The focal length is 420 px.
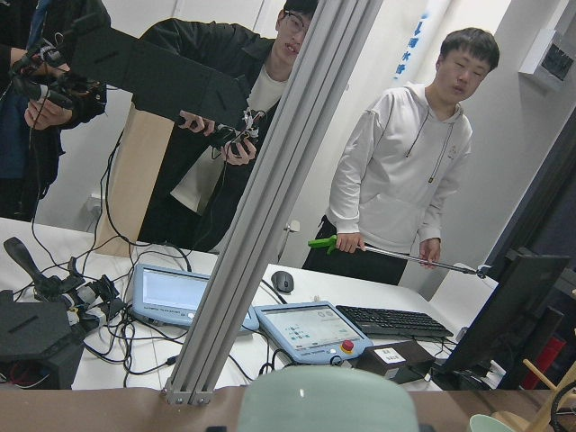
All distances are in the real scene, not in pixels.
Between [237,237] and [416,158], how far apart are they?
51.33 inches

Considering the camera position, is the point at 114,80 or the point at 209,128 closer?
the point at 114,80

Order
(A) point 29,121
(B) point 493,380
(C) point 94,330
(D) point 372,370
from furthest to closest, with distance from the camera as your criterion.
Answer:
(B) point 493,380 > (A) point 29,121 > (D) point 372,370 > (C) point 94,330

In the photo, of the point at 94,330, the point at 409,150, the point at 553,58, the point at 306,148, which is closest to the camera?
the point at 306,148

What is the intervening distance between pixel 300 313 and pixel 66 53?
0.845 m

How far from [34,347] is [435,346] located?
45.81 inches

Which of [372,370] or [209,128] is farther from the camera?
[209,128]

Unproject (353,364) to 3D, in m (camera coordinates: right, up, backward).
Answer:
(0.165, -0.372, -1.071)

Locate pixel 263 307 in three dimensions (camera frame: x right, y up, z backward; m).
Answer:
(-0.067, -0.236, -1.113)

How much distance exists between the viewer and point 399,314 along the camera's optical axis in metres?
1.440

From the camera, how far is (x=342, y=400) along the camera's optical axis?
153 mm

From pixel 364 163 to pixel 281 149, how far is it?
1.211 meters

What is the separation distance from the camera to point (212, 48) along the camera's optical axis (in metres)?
1.335

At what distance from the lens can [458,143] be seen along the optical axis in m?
1.698

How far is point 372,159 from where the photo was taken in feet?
5.554

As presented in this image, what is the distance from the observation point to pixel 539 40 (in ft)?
7.323

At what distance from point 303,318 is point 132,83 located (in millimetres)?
729

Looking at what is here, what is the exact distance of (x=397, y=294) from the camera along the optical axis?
1.683 metres

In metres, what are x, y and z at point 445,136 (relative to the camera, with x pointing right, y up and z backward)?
(0.625, 0.329, -1.675)

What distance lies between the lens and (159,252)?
1.223 m

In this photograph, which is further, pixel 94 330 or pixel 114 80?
pixel 114 80

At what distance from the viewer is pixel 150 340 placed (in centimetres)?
86.9

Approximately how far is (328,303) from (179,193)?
2.085 feet
